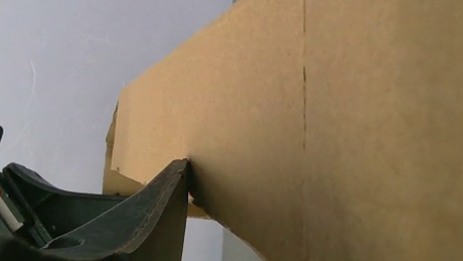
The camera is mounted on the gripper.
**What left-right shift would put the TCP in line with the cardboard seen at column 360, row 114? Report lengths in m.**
0.023 metres to the right

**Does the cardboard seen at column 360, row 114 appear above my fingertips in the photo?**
yes

